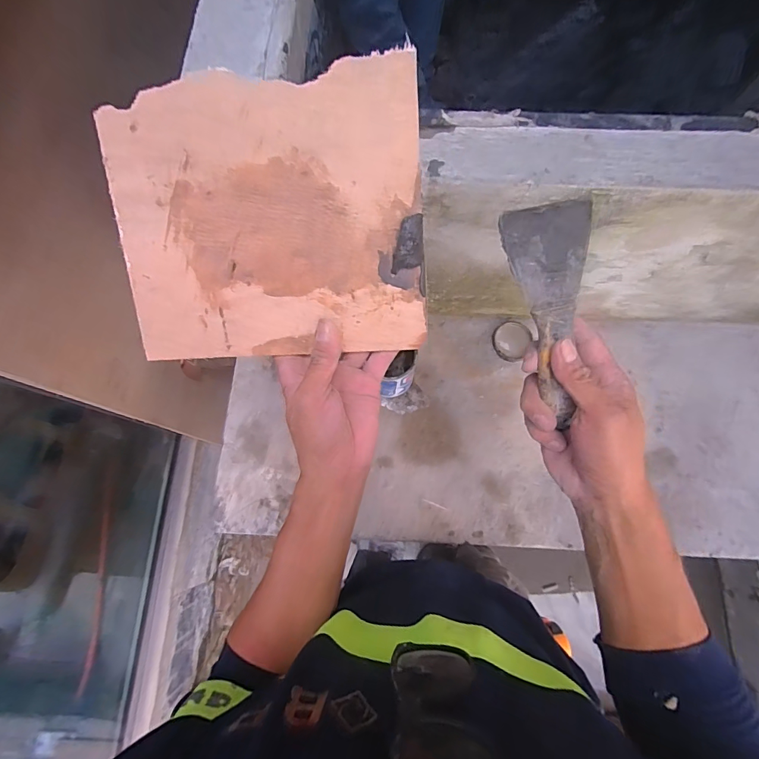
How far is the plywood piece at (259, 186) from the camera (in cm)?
31.4
